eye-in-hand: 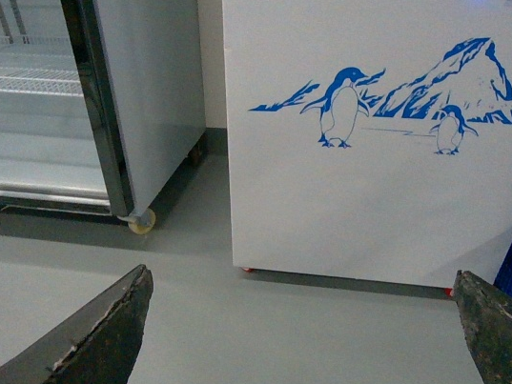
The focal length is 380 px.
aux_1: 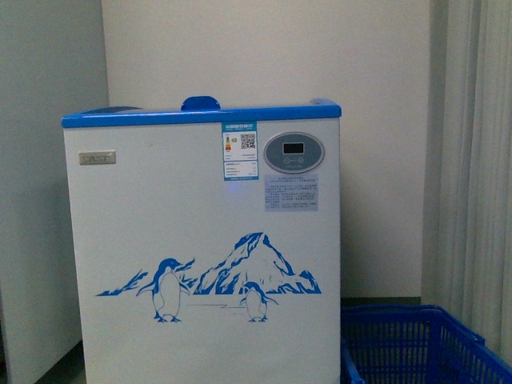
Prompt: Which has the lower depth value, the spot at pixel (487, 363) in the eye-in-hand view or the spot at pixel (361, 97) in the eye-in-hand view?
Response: The spot at pixel (487, 363) in the eye-in-hand view sits closer.

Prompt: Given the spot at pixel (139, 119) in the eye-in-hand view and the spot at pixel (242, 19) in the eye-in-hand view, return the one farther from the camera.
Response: The spot at pixel (139, 119) in the eye-in-hand view, by depth.

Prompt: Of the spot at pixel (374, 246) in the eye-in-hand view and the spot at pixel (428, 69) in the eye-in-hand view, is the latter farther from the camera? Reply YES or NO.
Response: NO

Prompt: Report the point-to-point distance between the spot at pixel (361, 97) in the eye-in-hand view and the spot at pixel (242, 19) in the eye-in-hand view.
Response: Roughly 200 millimetres in a straight line.

